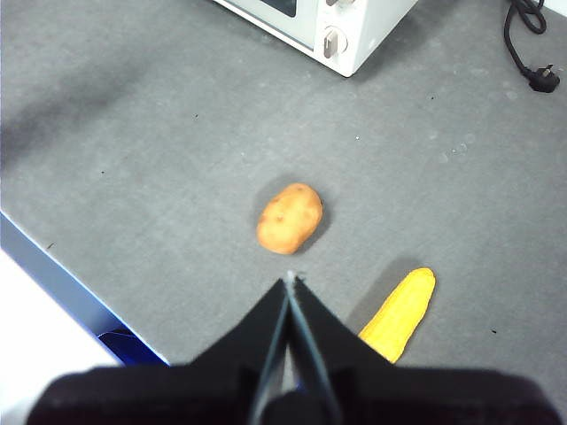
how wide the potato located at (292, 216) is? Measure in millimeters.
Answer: 60 mm
